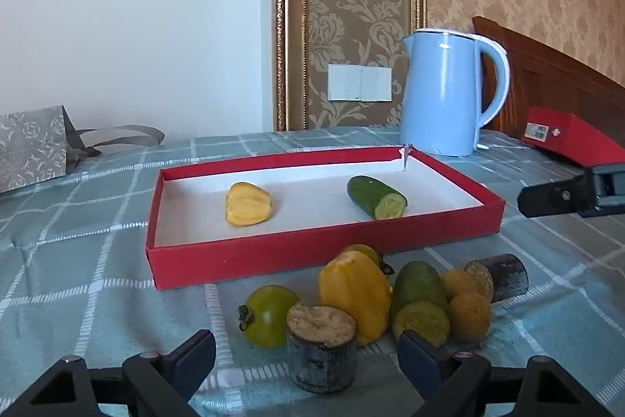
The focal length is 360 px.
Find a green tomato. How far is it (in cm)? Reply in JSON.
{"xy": [270, 315], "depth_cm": 17.8}
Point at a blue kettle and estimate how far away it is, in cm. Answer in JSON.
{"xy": [451, 92], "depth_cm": 54.6}
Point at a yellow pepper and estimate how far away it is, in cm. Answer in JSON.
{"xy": [353, 296], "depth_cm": 18.5}
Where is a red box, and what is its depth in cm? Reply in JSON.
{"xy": [572, 136], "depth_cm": 57.2}
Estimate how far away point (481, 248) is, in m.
0.293
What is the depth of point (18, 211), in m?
0.363
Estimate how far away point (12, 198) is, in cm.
41.1
